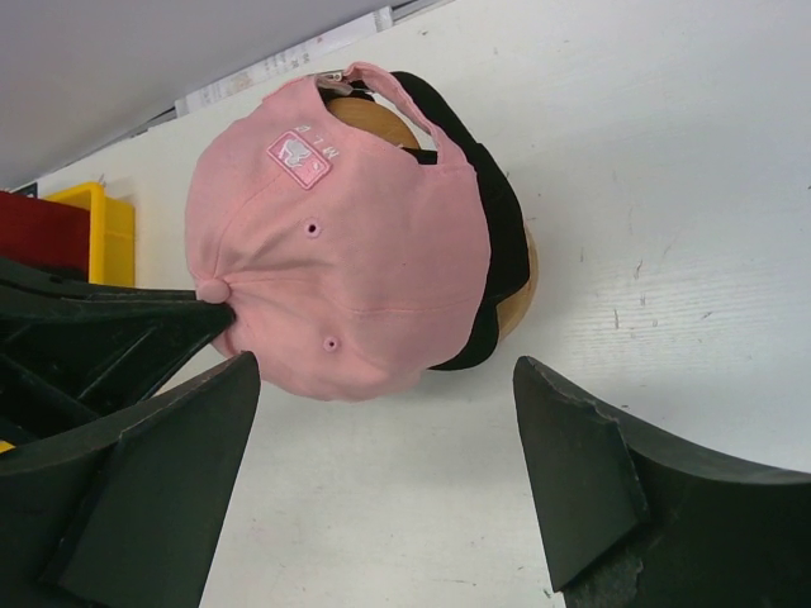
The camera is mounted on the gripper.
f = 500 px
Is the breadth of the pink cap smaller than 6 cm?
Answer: no
